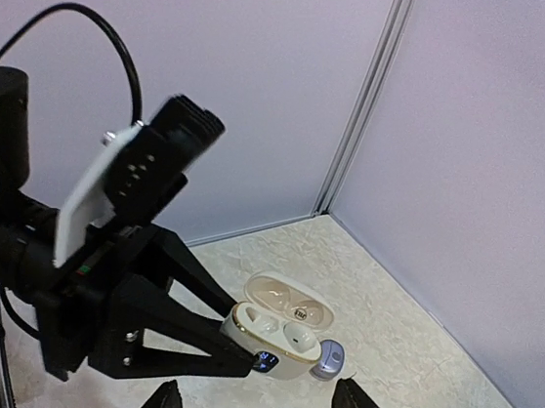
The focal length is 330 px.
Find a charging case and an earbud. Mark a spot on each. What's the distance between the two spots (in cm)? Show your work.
Charging case: at (274, 324), depth ≈ 15.4 cm
Earbud: at (301, 337), depth ≈ 15.2 cm
Offset in the image plane ≈ 1.4 cm
Depth offset = 15.4 - 15.2 = 0.2 cm
Total distance = sqrt(offset in the image plane^2 + depth offset^2) = sqrt(1.4^2 + 0.2^2) = 1.4 cm
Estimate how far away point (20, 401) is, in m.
0.304
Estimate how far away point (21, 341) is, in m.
0.366
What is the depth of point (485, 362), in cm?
51.2
